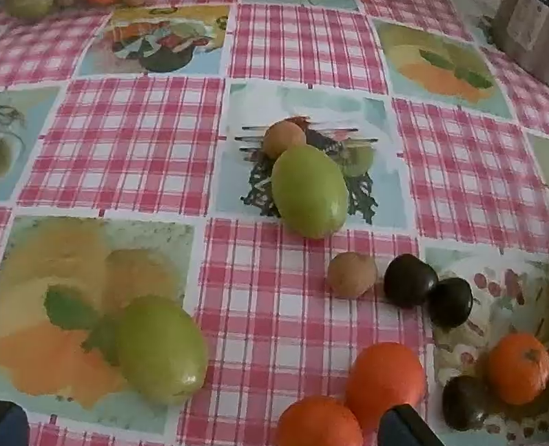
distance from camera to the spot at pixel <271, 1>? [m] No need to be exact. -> 0.38 meters
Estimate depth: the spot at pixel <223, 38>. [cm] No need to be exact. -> 33 centimeters
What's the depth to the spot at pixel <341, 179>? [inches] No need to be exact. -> 9 inches
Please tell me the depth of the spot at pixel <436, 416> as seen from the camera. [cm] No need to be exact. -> 19 centimeters
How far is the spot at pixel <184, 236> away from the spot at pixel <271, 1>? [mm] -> 275 millimeters
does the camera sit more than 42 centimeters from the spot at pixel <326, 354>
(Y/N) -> N
